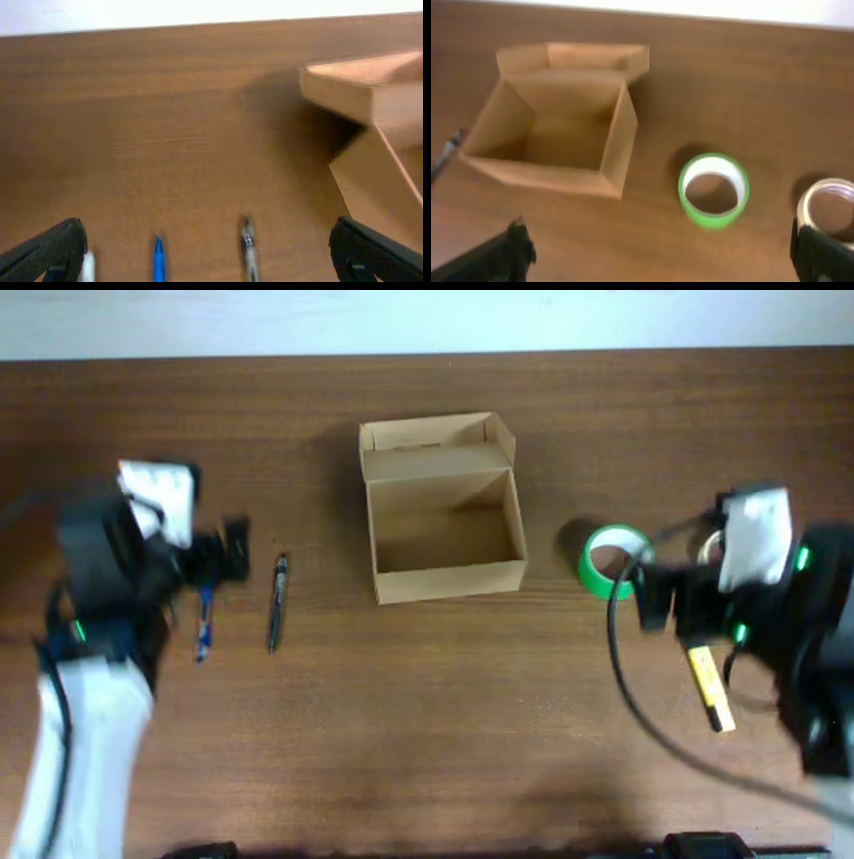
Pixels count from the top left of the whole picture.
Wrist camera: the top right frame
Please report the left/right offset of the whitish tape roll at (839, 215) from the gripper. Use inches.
Measured sideways from the fingers, the position of the whitish tape roll at (839, 215) is 9.4 inches right.
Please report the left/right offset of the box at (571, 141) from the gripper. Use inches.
Measured sideways from the fingers, the position of the box at (571, 141) is 6.3 inches left.
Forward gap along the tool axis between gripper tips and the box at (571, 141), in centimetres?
Measured along the approach axis, the fingertips are short of the box at (571, 141) by 34.1 centimetres.
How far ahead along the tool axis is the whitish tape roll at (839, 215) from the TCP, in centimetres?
Only counting the approach direction, the whitish tape roll at (839, 215) is forward of the fingertip plane by 22.1 centimetres.
